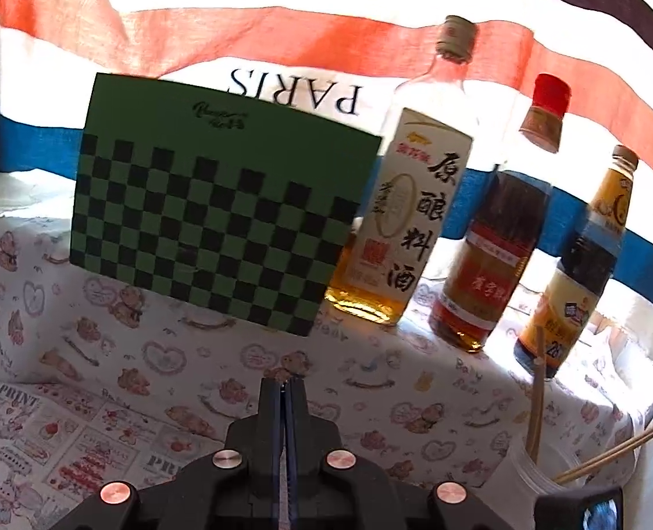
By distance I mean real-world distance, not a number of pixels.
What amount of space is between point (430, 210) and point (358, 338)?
4.20 inches

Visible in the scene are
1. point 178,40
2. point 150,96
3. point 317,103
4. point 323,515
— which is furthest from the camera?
point 317,103

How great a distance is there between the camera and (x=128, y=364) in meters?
0.248

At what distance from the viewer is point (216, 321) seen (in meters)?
0.239

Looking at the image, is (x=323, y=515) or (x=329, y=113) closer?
(x=323, y=515)

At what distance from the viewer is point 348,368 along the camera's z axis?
0.262 metres

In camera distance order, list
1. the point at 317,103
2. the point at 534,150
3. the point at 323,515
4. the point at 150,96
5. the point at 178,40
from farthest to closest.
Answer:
the point at 317,103
the point at 534,150
the point at 178,40
the point at 150,96
the point at 323,515

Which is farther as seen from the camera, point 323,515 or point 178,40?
point 178,40

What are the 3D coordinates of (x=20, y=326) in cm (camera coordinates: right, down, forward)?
(-26.6, 4.9, 22.5)

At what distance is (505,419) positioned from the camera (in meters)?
0.293

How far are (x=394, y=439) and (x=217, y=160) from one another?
265 mm

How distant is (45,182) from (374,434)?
1.229ft

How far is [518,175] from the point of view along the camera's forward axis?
0.260 m

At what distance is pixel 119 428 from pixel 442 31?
418mm

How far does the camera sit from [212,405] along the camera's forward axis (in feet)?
0.878

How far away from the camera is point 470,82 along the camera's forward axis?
0.252 metres

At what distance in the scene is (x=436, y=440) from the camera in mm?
295

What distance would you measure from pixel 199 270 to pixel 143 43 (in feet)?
0.626

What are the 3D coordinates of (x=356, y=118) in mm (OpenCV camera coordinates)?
(31, -135, 309)

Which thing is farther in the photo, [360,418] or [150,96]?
[360,418]

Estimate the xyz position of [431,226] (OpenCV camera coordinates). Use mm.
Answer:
(78, -29, 257)

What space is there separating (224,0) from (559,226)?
344 millimetres

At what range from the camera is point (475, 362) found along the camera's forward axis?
280mm
